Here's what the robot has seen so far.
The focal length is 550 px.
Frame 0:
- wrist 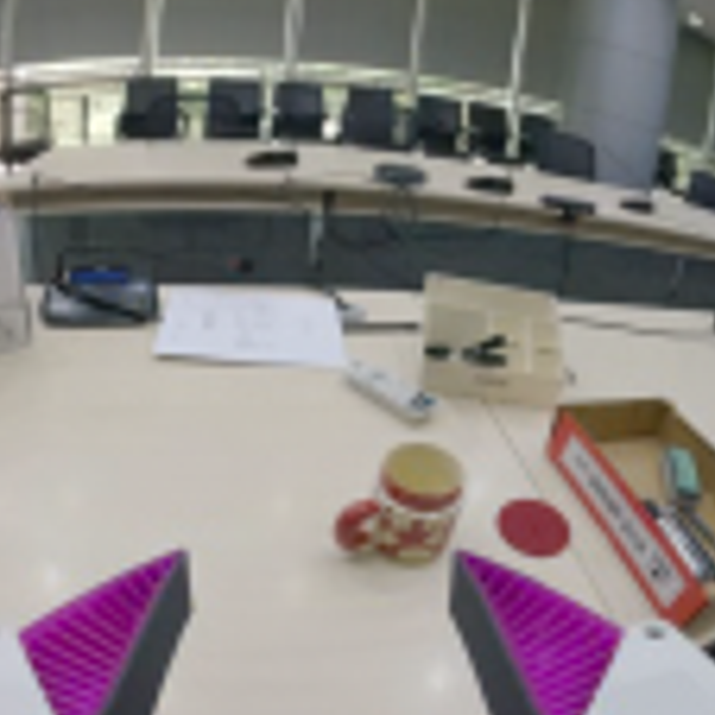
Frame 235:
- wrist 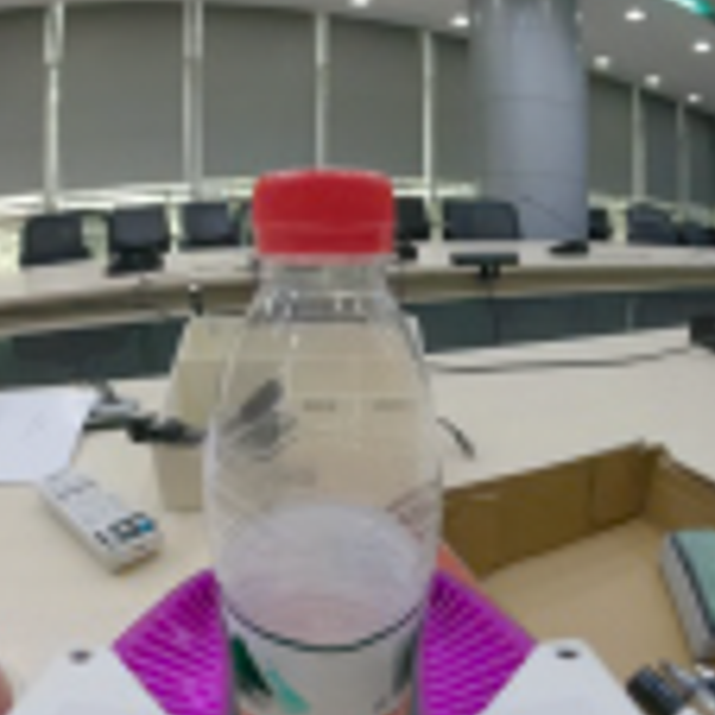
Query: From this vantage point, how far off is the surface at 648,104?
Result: 674.1 centimeters
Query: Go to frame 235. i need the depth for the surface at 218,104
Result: 476.8 centimeters
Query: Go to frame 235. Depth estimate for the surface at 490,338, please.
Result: 332.5 centimeters
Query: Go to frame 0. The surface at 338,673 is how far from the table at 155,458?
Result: 33.0 centimeters
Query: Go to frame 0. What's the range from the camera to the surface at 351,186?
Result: 196.8 centimeters
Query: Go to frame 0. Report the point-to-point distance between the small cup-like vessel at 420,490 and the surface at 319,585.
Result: 13.1 centimeters
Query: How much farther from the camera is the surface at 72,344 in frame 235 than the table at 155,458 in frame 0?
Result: 138.3 centimeters
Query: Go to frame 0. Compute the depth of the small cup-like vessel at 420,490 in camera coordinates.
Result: 49.2 centimeters
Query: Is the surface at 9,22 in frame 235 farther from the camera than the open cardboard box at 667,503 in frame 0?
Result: Yes
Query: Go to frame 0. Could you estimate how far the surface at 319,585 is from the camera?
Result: 48.7 centimeters
